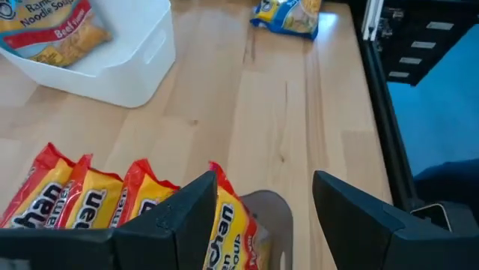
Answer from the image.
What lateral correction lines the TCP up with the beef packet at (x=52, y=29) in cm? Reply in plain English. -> For the fingers to line up with the beef packet at (x=52, y=29), the hand should shift 25.0 cm left.
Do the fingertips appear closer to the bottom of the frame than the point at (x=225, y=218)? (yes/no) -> No.
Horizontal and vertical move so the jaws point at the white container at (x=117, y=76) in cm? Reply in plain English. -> To face the white container head-on, the hand should translate 15.3 cm left and 2.7 cm up.
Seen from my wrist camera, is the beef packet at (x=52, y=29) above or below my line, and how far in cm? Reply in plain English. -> Relative to where the jaws point in the wrist view, the beef packet at (x=52, y=29) is 8.0 cm up.
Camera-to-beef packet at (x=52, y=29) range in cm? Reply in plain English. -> Looking through the camera, the beef packet at (x=52, y=29) is about 30.3 cm away.
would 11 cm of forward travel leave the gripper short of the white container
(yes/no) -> Yes
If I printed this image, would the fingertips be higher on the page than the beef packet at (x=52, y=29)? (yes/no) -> No.
